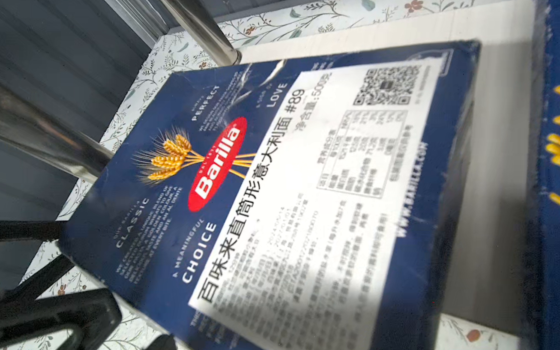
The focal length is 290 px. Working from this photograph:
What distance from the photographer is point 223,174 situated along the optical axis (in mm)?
137

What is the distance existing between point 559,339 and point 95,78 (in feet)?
2.290

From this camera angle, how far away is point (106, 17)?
0.580 metres

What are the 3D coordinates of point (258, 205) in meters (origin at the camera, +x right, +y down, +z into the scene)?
(-0.009, 0.012, 0.118)

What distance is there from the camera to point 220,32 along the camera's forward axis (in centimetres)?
29.6

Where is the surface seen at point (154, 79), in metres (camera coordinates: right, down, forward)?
(-0.231, -0.165, 0.538)

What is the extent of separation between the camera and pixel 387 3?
0.346 meters

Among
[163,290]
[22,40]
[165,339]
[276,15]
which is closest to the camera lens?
[165,339]

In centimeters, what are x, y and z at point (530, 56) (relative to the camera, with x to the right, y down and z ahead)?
(15.0, -6.6, 17.6)

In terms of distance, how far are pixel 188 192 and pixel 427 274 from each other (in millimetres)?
108

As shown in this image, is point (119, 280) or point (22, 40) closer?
point (119, 280)

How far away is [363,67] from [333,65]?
0.052ft

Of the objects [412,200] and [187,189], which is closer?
[412,200]

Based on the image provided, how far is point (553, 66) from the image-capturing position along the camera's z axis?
135 millimetres

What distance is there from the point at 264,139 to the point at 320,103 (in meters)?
0.030

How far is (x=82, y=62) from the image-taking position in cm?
55.1

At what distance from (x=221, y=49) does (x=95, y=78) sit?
1.340 ft

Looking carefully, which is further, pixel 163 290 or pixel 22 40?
pixel 22 40

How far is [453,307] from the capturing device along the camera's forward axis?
0.139 m

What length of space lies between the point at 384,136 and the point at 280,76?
0.070 meters

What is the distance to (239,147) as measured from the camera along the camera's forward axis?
14.2 cm

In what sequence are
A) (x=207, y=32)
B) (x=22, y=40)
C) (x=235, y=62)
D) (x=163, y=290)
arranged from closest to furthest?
(x=163, y=290) → (x=207, y=32) → (x=235, y=62) → (x=22, y=40)

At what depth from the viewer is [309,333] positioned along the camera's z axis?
85 mm
